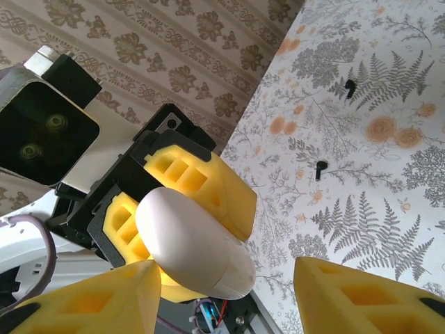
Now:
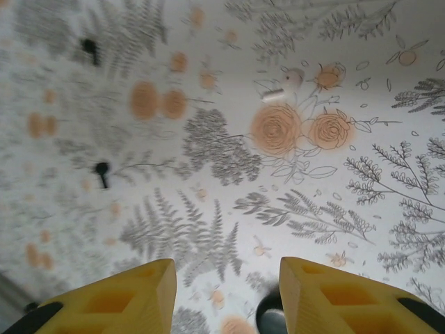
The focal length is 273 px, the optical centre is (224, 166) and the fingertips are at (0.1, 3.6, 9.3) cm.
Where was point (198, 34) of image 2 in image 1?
out of view
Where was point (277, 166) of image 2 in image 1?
out of view
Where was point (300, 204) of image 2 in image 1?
out of view
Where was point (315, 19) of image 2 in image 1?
out of view
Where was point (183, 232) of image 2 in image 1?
[374, 230]
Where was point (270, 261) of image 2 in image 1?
out of view
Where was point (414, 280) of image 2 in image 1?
out of view
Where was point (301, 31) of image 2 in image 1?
out of view
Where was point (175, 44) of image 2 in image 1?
[429, 97]
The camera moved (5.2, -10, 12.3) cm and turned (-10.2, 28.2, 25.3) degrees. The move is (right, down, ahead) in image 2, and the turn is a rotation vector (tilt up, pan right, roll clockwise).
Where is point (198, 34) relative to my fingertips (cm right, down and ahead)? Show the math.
Match in image 1: out of view, so can't triangulate
Depth by eye: about 24.6 cm
Right of the camera = (x - centre x) * depth / focal length = (198 - 224) * 24.6 / 273 = -2.3 cm
Down from the camera = (y - centre y) * depth / focal length = (34 - 166) * 24.6 / 273 = -11.9 cm
Offset = (right, down, depth) - fingertips = (-2.3, -11.9, 24.6) - (0.1, 3.6, 9.3) = (-2.4, -15.5, 15.3) cm
Would closing now pinch that exact spot? no
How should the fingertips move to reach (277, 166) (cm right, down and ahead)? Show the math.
Match in image 1: out of view, so can't triangulate
Depth by eye: about 22.1 cm
Right of the camera = (x - centre x) * depth / focal length = (277 - 224) * 22.1 / 273 = 4.3 cm
Down from the camera = (y - centre y) * depth / focal length = (166 - 166) * 22.1 / 273 = 0.0 cm
Offset = (right, down, depth) - fingertips = (4.3, 0.0, 22.1) - (0.1, 3.6, 9.3) = (4.2, -3.6, 12.8) cm
Would closing now pinch that exact spot? no
